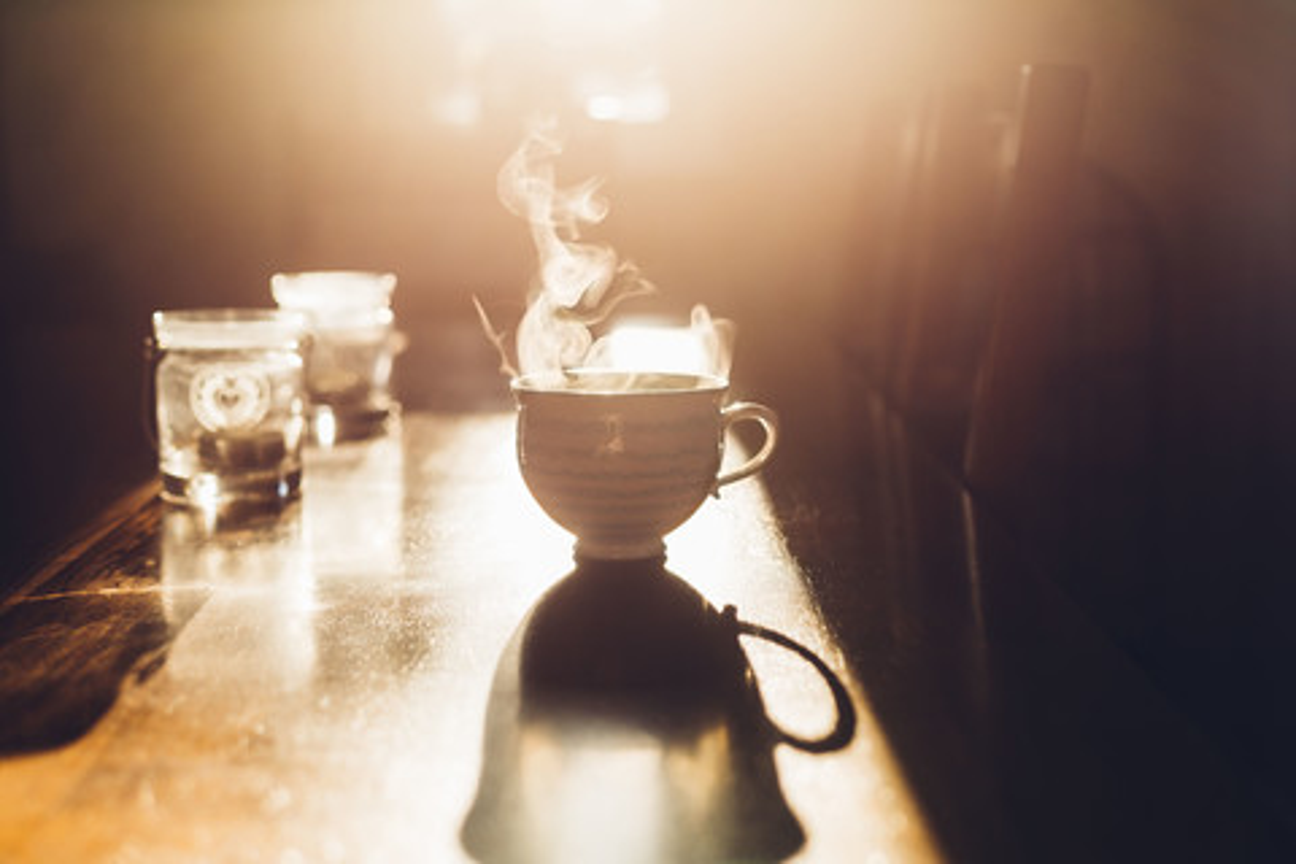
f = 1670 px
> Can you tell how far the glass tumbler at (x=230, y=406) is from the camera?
Depth: 876 millimetres.
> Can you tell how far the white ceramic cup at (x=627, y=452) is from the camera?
Depth: 707 millimetres.
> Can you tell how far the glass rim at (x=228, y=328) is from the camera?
Depth: 883 millimetres.
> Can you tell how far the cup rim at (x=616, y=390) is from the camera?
Depth: 776 millimetres.
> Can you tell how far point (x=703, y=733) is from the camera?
Depth: 584 millimetres.
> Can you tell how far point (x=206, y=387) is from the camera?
Depth: 872 millimetres.
